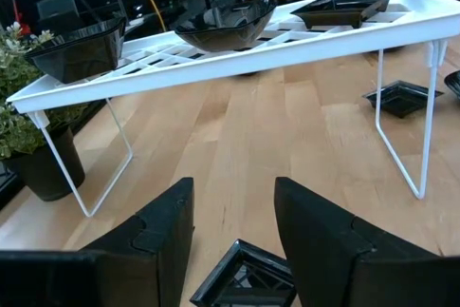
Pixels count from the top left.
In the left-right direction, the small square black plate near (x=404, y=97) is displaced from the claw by 0.226 meters right.
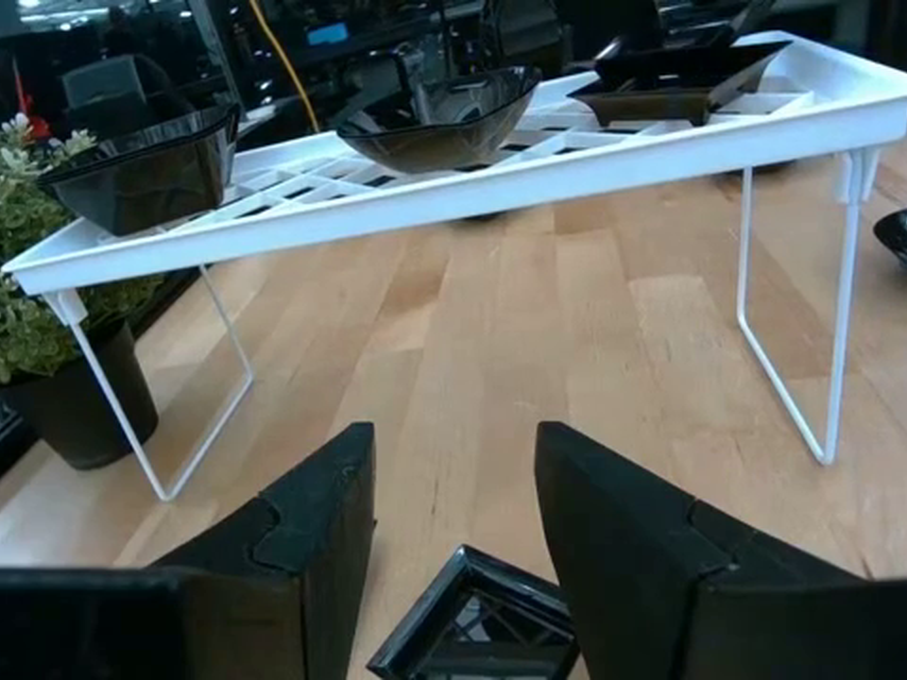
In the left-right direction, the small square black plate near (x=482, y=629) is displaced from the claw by 0.021 meters right.
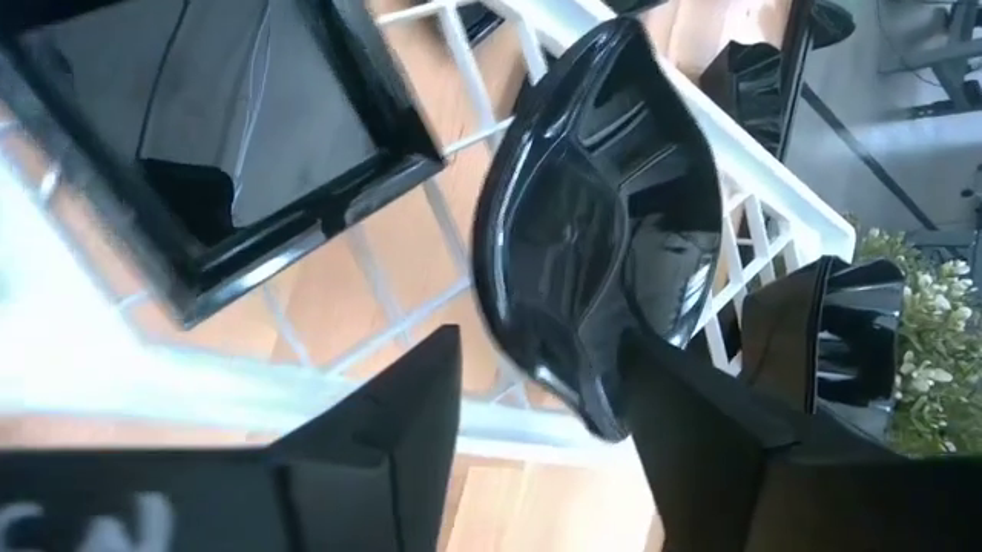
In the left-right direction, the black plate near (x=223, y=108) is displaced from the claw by 0.064 meters left.
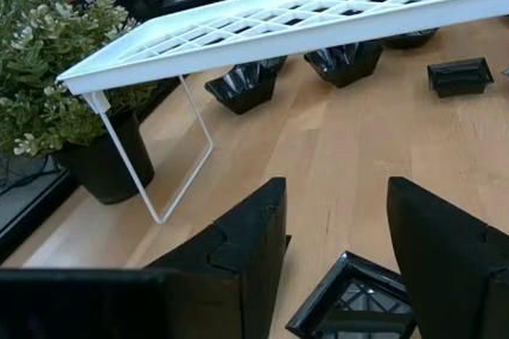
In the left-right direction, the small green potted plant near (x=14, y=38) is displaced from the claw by 0.225 meters left.
